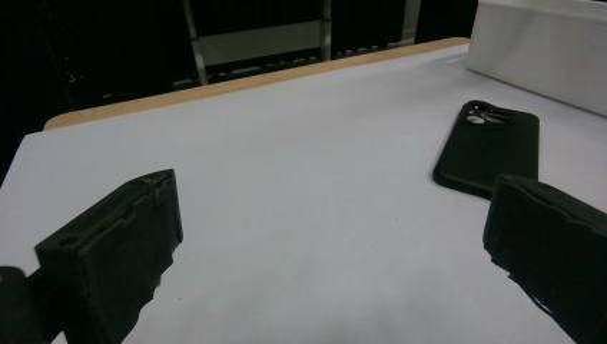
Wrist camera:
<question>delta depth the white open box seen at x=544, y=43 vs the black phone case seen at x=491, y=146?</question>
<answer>7.8 centimeters.</answer>
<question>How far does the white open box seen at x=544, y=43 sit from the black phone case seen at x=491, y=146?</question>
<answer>18.7 centimeters.</answer>
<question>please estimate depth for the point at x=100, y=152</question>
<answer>30.9 centimeters.</answer>
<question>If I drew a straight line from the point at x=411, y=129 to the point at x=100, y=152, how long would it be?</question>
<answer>32.1 centimeters.</answer>
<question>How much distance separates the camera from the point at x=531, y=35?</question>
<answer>37.2 centimeters.</answer>
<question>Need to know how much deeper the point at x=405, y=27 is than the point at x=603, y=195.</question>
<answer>227.7 centimeters.</answer>
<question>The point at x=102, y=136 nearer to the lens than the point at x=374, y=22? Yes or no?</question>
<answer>Yes.</answer>
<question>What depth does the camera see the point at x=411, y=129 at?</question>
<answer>33.3 centimeters.</answer>
